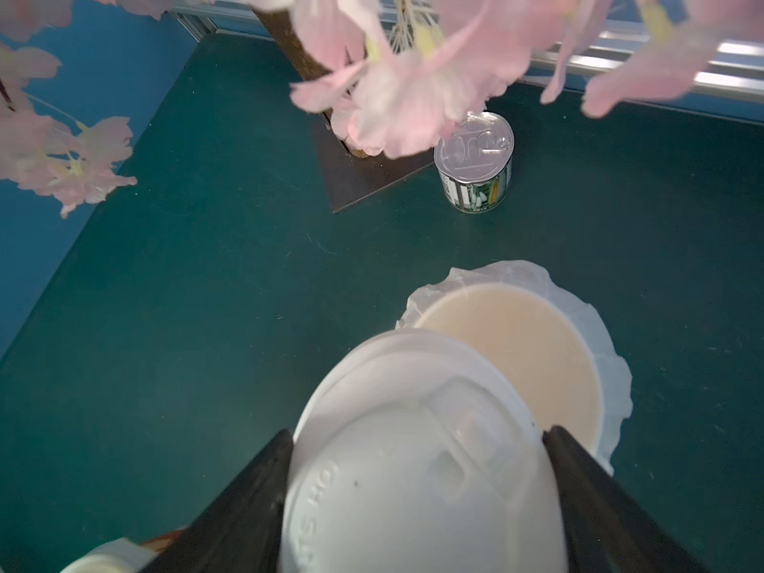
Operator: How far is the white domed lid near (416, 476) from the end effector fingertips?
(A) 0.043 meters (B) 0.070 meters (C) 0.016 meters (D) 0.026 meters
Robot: D
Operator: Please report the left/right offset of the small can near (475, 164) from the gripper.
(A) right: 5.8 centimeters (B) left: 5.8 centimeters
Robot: A
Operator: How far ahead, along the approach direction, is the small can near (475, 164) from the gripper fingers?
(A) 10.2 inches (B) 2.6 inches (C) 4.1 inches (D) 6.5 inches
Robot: A
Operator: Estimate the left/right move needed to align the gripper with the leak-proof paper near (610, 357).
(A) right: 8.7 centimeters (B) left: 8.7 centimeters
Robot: A
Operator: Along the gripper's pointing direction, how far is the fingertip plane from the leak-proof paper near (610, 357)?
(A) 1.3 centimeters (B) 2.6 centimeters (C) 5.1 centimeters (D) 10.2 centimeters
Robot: C
